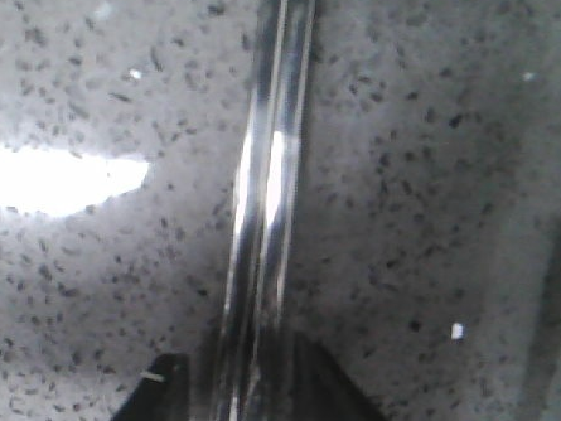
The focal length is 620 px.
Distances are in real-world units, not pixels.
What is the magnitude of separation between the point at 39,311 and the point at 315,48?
73mm

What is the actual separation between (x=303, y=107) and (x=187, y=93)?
2.1cm

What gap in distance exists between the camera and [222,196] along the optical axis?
118 millimetres

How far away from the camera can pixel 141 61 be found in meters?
0.11

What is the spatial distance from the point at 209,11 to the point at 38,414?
0.286ft

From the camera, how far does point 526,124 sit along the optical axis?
0.12 metres

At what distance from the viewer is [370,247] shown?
4.88 inches

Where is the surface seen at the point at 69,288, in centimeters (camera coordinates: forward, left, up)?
(11.9, 4.1, -1.5)

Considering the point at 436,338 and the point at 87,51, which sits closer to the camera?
the point at 87,51

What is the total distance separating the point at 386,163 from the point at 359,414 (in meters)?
0.05

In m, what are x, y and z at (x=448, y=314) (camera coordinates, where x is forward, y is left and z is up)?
(0.129, -0.034, -0.021)

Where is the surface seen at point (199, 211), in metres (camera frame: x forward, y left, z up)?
(0.118, 0.015, 0.000)

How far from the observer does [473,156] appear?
122mm

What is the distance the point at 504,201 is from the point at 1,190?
3.77 inches

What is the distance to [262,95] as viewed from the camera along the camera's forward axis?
11.4 cm

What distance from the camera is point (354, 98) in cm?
11.6

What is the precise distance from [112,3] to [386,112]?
0.05 meters

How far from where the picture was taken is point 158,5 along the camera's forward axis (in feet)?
0.36

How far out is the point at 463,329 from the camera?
131mm
